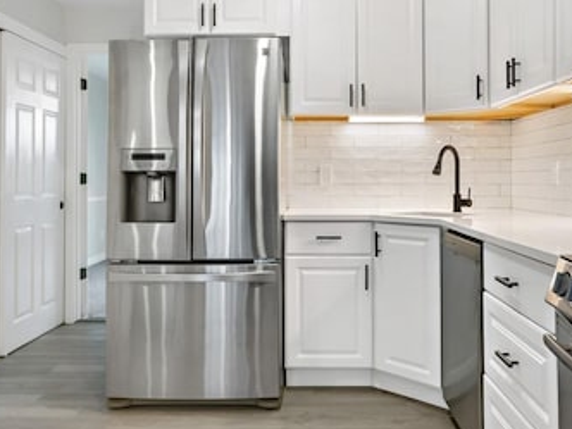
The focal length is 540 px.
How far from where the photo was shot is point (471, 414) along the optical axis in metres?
2.12

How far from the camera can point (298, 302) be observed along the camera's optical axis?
2907mm

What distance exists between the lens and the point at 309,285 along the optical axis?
290 cm

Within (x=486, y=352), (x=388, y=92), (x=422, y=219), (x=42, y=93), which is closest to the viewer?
(x=486, y=352)

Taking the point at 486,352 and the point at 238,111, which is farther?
the point at 238,111

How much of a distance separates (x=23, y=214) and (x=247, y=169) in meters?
1.88

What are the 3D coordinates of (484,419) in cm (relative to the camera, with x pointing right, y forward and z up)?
(71, 198, -73)

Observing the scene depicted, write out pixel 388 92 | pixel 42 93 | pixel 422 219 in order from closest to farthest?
1. pixel 422 219
2. pixel 388 92
3. pixel 42 93

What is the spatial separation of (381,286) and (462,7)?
5.03 ft

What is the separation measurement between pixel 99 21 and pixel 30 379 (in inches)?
102

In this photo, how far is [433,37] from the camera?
294 centimetres

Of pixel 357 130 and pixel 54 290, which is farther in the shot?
pixel 54 290

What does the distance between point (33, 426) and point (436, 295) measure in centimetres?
194

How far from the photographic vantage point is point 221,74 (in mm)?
2698

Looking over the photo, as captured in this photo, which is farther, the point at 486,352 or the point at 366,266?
the point at 366,266

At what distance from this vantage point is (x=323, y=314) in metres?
2.90

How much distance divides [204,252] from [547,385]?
1708 millimetres

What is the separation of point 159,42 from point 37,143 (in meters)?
1.63

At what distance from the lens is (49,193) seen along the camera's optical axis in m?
4.02

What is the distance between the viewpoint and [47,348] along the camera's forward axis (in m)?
3.73

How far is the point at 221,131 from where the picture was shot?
2.70 metres

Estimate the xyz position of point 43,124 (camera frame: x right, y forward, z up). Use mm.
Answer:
(-1725, 3935, 650)

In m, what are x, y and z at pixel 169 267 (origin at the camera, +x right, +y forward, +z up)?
(-0.57, 2.75, -0.26)
